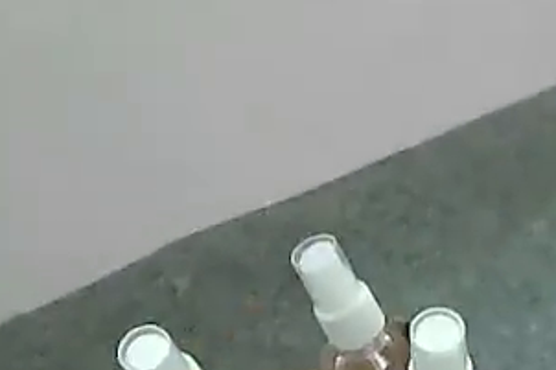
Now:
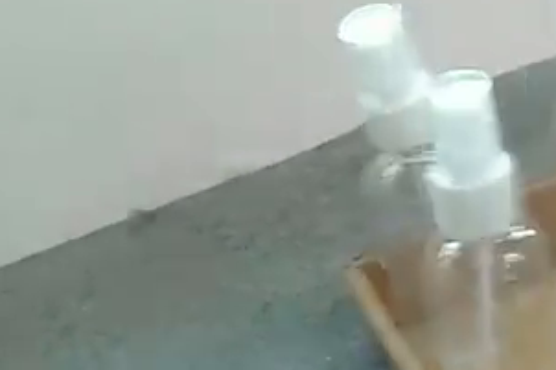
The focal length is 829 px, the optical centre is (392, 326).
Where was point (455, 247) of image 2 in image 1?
out of view
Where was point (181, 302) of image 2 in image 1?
out of view
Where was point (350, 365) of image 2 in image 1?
out of view
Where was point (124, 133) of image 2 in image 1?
out of view
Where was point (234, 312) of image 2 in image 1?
out of view
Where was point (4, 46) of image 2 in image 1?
out of view
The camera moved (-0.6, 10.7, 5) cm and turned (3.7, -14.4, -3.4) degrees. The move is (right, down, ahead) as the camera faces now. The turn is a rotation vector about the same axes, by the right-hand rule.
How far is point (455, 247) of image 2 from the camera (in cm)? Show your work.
Same point in image 1: out of view, so can't triangulate
Depth: about 23.4 cm
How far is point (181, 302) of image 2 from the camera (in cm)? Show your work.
Same point in image 1: out of view, so can't triangulate
Depth: about 40.4 cm
